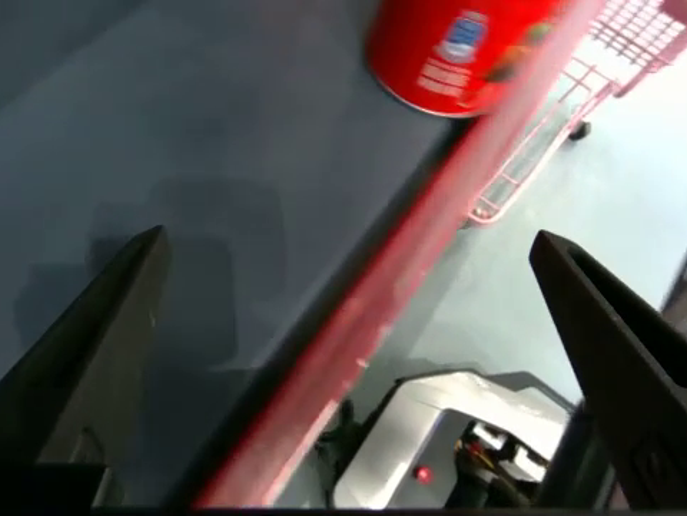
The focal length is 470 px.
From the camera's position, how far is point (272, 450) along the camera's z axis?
0.519ft

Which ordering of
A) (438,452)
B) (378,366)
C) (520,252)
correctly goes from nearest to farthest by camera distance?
1. (438,452)
2. (378,366)
3. (520,252)

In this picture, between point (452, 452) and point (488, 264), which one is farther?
point (488, 264)

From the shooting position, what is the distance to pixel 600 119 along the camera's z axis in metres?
1.50

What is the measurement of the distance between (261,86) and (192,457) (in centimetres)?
14.4

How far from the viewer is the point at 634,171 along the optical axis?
1.47 metres

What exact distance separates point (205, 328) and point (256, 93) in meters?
0.10

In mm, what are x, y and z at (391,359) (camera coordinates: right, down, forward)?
(109, 238, 1100)

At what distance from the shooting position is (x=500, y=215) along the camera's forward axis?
1222mm

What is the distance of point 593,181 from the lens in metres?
1.42

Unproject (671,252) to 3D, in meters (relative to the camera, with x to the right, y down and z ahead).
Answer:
(0.944, -0.013, 1.404)

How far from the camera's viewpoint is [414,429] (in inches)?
33.41

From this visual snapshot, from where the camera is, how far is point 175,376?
0.15 meters

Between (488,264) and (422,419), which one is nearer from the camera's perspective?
(422,419)

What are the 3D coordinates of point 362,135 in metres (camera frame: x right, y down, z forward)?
(0.007, -0.049, 0.193)

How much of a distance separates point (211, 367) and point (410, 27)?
0.14m

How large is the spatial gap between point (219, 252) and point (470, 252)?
1148 millimetres

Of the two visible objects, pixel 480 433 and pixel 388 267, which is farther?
pixel 480 433

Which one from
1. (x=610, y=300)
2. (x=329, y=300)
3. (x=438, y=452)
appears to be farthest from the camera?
(x=438, y=452)

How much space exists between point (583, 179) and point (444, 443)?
94.3 cm

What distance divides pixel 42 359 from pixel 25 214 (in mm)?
105

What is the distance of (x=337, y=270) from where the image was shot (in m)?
0.17

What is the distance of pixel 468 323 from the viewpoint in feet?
3.89
